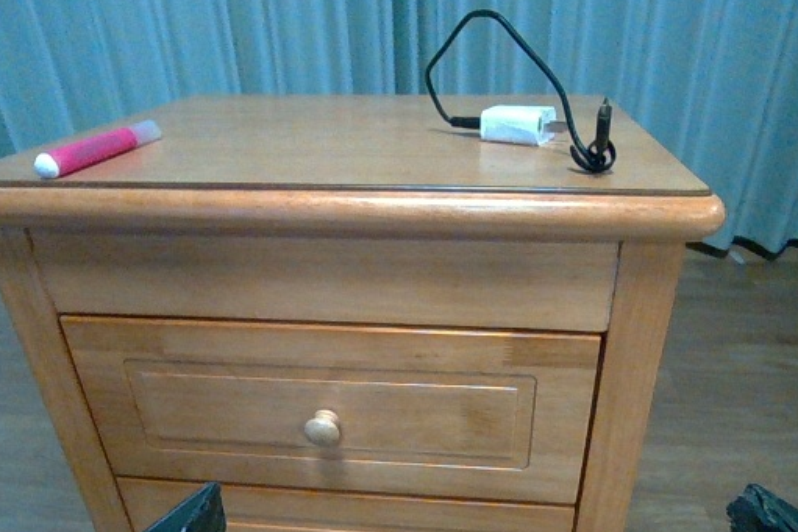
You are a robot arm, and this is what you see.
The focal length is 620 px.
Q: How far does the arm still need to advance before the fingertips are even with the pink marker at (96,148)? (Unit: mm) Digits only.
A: 352
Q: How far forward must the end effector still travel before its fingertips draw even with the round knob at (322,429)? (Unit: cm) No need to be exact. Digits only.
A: 27
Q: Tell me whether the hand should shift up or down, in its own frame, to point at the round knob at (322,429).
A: down
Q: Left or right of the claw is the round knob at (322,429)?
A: left
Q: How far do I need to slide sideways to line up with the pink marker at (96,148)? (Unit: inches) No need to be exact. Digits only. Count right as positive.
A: -9
